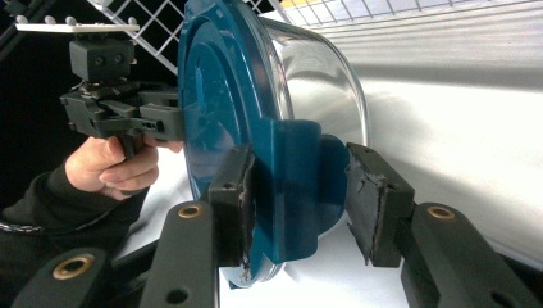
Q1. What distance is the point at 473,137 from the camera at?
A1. Seen from the camera, the point at 473,137 lies at a depth of 15.1cm.

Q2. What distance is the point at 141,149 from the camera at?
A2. Seen from the camera, the point at 141,149 lies at a depth of 26.4cm.

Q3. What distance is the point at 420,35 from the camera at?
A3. Seen from the camera, the point at 420,35 lies at a depth of 21.8cm.

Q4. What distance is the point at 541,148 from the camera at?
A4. Seen from the camera, the point at 541,148 lies at a depth of 12.9cm.

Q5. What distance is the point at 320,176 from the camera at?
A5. Seen from the camera, the point at 320,176 lies at a depth of 10.0cm.

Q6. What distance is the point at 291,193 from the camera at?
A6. Seen from the camera, the point at 291,193 lies at a depth of 9.0cm.

